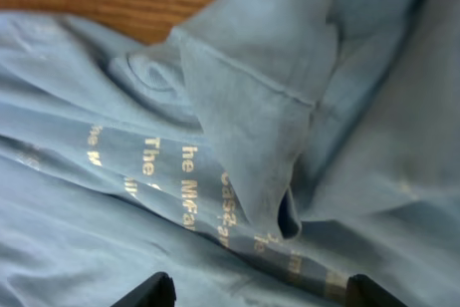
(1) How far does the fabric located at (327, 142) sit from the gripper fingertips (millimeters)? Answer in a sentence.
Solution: The fabric located at (327, 142) sits 63 millimeters from the gripper's fingertips.
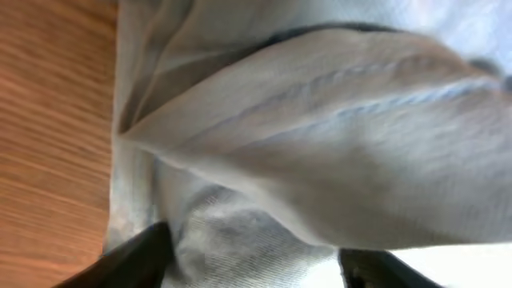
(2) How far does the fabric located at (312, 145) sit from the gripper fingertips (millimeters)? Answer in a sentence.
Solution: The fabric located at (312, 145) sits 42 millimeters from the gripper's fingertips.
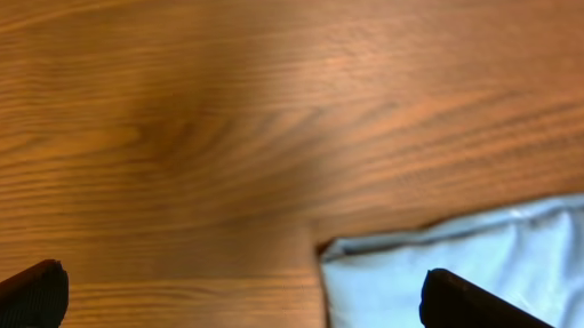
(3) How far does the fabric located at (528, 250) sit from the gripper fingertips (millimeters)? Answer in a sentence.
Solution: The fabric located at (528, 250) sits 252 millimeters from the gripper's fingertips.
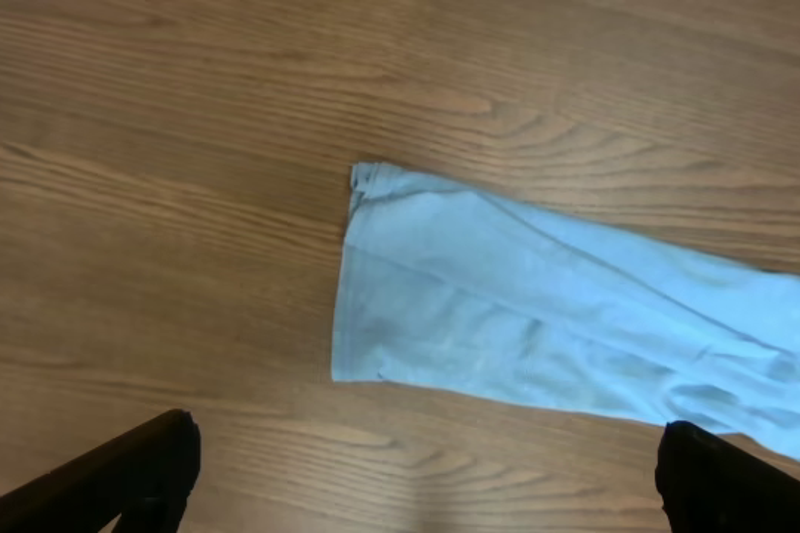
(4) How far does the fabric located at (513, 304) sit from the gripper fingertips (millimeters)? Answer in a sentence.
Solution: The fabric located at (513, 304) sits 295 millimeters from the gripper's fingertips.
